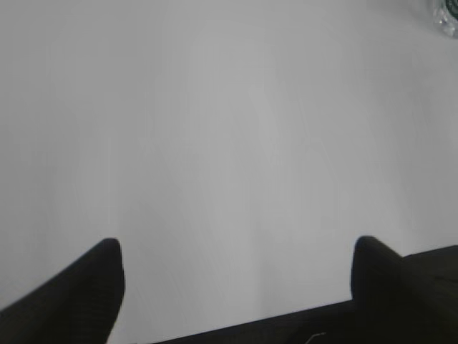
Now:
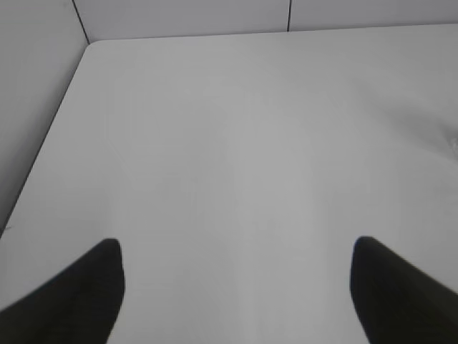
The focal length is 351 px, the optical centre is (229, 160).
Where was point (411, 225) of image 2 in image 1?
[387, 121]
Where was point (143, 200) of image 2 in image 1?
[81, 135]
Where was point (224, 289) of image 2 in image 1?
[191, 225]
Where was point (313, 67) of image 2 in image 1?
out of view
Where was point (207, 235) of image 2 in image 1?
[164, 167]
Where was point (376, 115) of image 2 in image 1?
out of view
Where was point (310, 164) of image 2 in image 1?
[273, 62]
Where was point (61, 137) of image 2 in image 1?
out of view
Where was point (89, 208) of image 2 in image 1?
[19, 155]
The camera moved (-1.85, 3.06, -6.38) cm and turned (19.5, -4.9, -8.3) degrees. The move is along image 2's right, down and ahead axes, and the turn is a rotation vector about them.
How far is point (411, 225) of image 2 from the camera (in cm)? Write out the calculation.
Match in image 1: (387, 121)
Lens distortion: small
Corrected for the turn = (387, 121) rotated by (-19.5, 4.9, 8.3) degrees = (426, 271)
Disparity in y = 271 - 225 = 46 px
Pixels from centre = 271 - 160 = 111 px
Depth = (focal length · move down - pixels from centre · move ahead) / disparity = (351 · 3.06 - 111 · (-6.38)) / 46 = (1074.06 - (-708.18)) / 46 = 1782.24 / 46 = 38.7 cm
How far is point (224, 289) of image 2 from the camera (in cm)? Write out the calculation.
Match in image 1: (191, 225)
Lens distortion: small
Corrected for the turn = (191, 225) rotated by (-19.5, 4.9, 8.3) degrees = (199, 356)
Disparity in y = 356 - 289 = 67 px
Pixels from centre = 356 - 160 = 196 px
Depth = (focal length · move down - pixels from centre · move ahead) / disparity = (351 · 3.06 - 196 · (-6.38)) / 67 = (1074.06 - (-1250.48)) / 67 = 2324.54 / 67 = 34.7 cm
